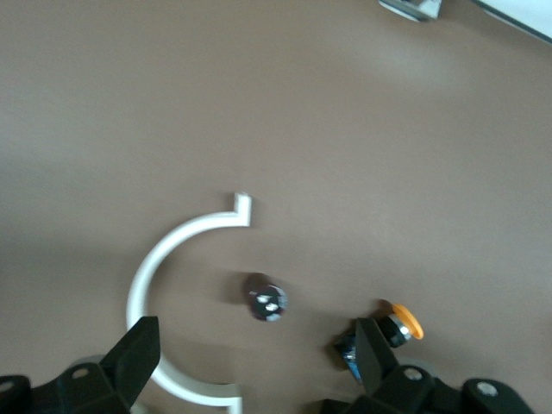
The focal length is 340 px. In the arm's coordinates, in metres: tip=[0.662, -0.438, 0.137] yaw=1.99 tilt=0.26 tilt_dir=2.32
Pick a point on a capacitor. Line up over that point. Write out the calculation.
Capacitor: pixel (266, 297)
Going straight down, the gripper lands at: (230, 281)
Gap right in the picture ≈ 0.023 m
Gap up in the picture ≈ -0.006 m
Picture right, in the arm's axes = (cos(yaw), sin(yaw)) = (cos(1.99), sin(1.99)) = (-0.407, 0.913)
Picture up, in the arm's axes = (-sin(yaw), cos(yaw)) = (-0.913, -0.407)
Move = gap right * picture right + gap up * picture up = 0.023 * (-0.407, 0.913) + (-0.006) * (-0.913, -0.407) = (-0.004, 0.023) m
New position = tip + move = (0.662, -0.438) + (-0.004, 0.023) = (0.658, -0.415) m
Distance to move = sqrt((-0.004)^2 + 0.023^2) = 0.023 m
Lined up already (within 0.02 m)? 0.023 >= 0.02, so no
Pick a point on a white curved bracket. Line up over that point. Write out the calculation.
White curved bracket: pixel (158, 256)
Going straight down, the gripper lands at: (230, 281)
Gap right in the picture ≈ -0.058 m
Gap up in the picture ≈ 0.028 m
Picture right, in the arm's axes = (cos(yaw), sin(yaw)) = (cos(1.99), sin(1.99)) = (-0.407, 0.913)
Picture up, in the arm's axes = (-sin(yaw), cos(yaw)) = (-0.913, -0.407)
Move = gap right * picture right + gap up * picture up = -0.058 * (-0.407, 0.913) + 0.028 * (-0.913, -0.407) = (-0.002, -0.064) m
New position = tip + move = (0.662, -0.438) + (-0.002, -0.064) = (0.660, -0.502) m
Distance to move = sqrt((-0.002)^2 + (-0.064)^2) = 0.064 m
Lined up already (within 0.02 m)? 0.064 >= 0.02, so no
